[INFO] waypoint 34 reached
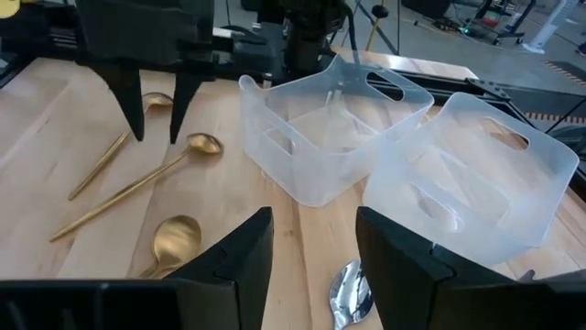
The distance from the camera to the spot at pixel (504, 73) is 301 cm.
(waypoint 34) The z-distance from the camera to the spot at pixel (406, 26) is 355 cm.
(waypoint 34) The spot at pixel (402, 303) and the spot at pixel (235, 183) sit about 24 cm from each other.
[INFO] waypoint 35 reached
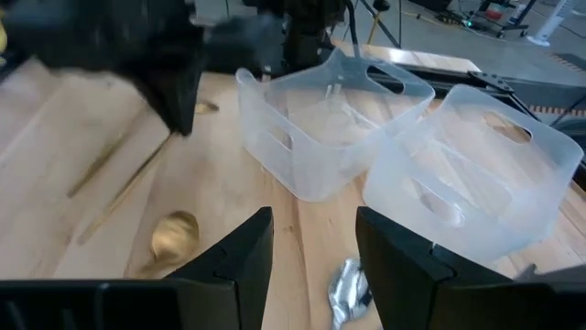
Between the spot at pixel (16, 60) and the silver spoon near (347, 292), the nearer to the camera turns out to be the silver spoon near (347, 292).
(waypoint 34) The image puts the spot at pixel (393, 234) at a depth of 8 cm.
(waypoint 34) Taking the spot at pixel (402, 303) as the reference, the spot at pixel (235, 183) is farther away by 23 cm.
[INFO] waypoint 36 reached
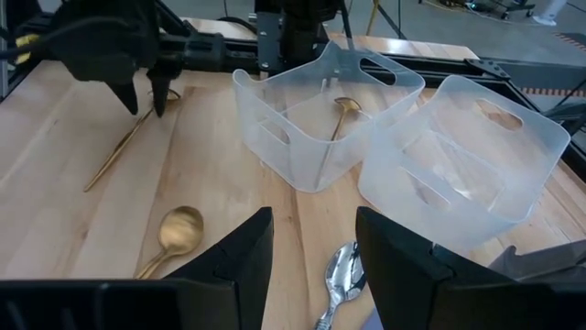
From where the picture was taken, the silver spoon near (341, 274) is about 25 cm away.
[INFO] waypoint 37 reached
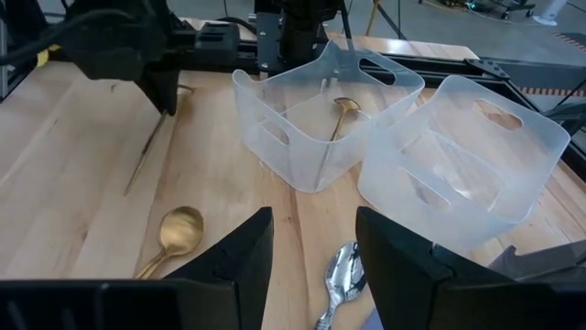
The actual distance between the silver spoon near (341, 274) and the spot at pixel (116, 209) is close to 21 cm.
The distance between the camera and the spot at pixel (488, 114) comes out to 37 cm.
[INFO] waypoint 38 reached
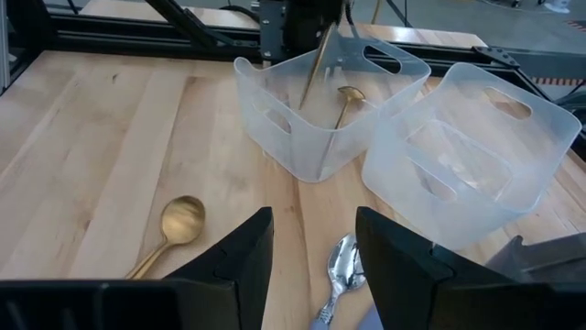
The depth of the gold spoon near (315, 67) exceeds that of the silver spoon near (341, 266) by 15 cm.
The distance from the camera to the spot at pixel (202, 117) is 35 cm.
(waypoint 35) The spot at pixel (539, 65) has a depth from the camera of 316 cm.
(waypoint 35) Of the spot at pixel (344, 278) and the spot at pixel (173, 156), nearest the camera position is the spot at pixel (344, 278).
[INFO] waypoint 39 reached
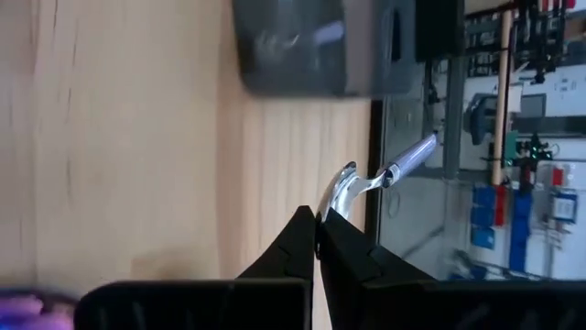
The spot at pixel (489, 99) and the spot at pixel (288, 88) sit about 308 cm from each other.
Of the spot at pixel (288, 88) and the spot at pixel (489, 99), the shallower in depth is the spot at pixel (288, 88).
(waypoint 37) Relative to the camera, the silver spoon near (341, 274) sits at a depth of 25 cm.
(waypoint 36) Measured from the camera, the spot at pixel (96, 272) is 23 cm away.
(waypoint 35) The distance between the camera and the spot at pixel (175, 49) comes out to 21 cm.
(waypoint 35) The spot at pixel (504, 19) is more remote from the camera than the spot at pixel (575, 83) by 74 cm.
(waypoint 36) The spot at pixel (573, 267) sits 29 cm from the camera.
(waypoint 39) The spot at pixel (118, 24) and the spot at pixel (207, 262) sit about 18 cm from each other.
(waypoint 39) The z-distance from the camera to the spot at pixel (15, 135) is 14 cm.
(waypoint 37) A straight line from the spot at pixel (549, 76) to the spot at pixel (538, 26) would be 145 cm long.
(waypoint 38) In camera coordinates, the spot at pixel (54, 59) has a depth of 40 cm.
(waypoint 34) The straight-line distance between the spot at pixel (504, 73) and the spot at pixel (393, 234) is 378 cm.
